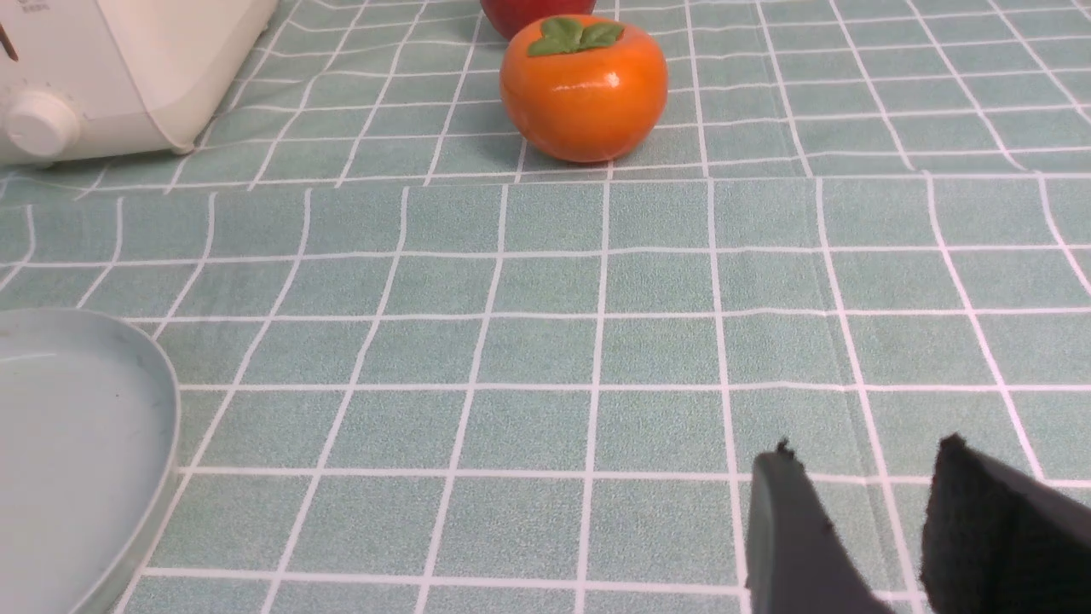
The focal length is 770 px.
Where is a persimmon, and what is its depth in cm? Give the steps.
Pixel: (583, 89)
Opposite edges: (506, 50), (657, 121)
Apparent size = √((657 − 506)² + (121 − 50)²) = 167 px
True size ≈ 8.3 cm
Depth = focal length × true size / apparent size = 770 × 8.3 / 167 = 38.3 cm
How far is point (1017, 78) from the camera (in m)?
0.422
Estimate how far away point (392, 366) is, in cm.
30.7
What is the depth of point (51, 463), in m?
0.282
